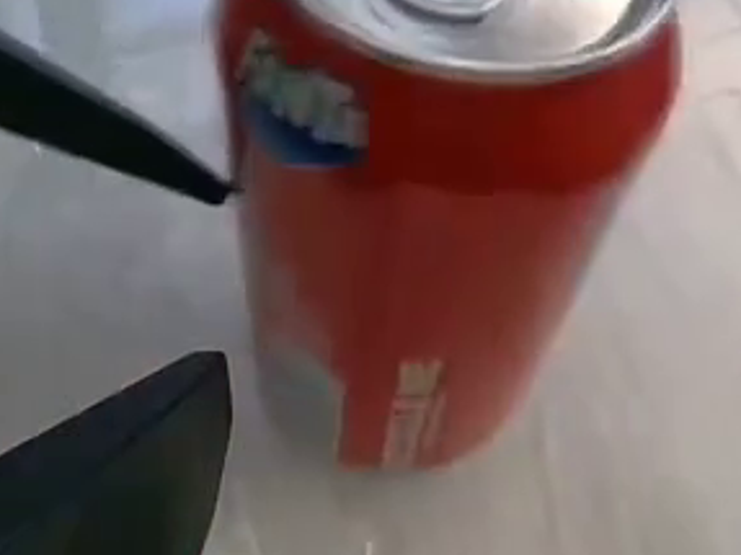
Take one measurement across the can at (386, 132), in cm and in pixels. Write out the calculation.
True span: about 6.0 cm
Edges: (231, 132), (657, 132)
Span in the image = 657 - 231 = 426 px
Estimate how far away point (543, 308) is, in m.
0.141
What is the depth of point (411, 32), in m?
0.104
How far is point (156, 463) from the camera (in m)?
0.084
